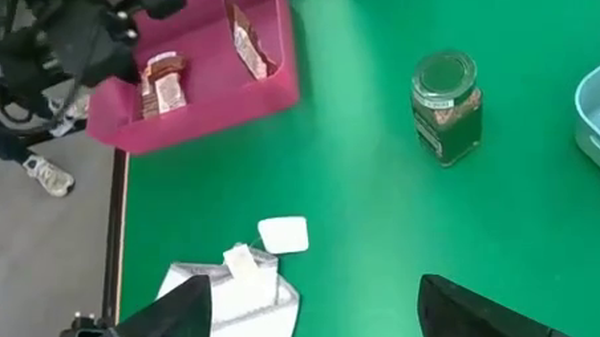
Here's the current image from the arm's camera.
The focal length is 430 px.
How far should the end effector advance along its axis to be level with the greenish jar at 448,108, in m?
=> 0.230 m
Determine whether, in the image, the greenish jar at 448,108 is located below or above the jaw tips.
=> above
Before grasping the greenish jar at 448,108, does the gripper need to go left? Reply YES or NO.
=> NO
